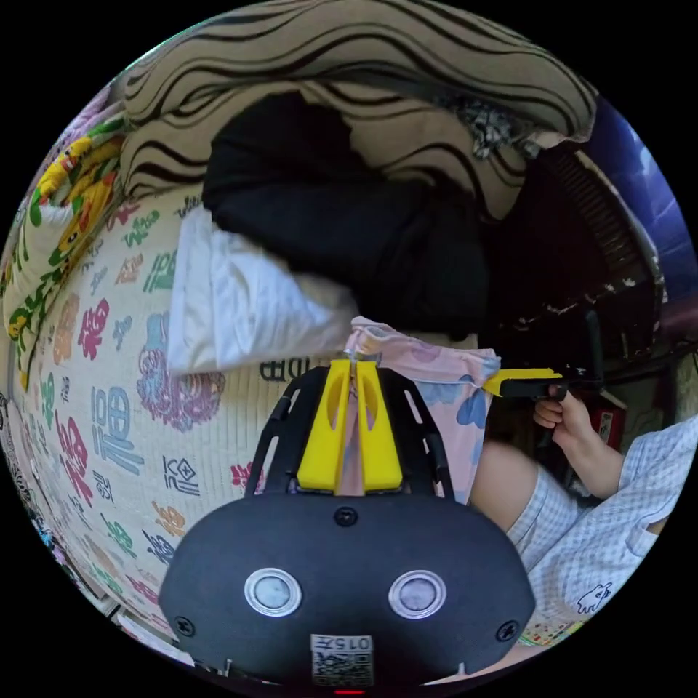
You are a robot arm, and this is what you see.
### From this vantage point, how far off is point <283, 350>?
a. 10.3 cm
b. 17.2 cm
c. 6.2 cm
b.

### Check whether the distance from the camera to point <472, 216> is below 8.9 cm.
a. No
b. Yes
a.

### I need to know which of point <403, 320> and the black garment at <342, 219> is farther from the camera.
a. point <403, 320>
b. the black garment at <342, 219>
a.

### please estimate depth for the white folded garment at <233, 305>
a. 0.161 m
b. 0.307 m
a.

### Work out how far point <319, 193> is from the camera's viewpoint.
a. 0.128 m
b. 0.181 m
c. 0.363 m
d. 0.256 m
b.

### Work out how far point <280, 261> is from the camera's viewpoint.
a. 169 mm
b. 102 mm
a.

